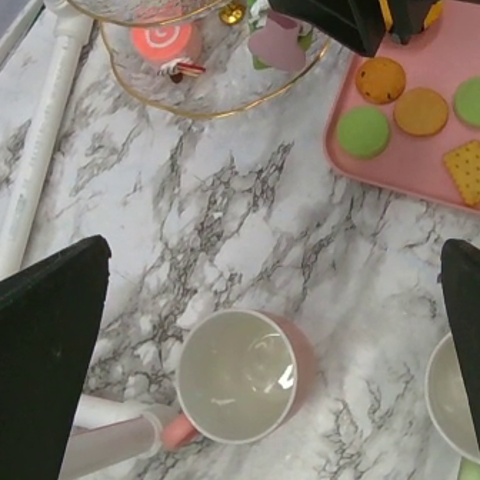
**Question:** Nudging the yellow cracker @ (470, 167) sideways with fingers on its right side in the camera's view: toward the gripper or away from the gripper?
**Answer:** Toward the gripper.

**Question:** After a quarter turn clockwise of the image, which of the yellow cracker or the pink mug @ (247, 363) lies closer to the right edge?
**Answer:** The yellow cracker.

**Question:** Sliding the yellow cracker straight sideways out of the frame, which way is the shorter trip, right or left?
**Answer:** Right.

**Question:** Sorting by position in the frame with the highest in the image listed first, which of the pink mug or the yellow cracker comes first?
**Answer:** The yellow cracker.

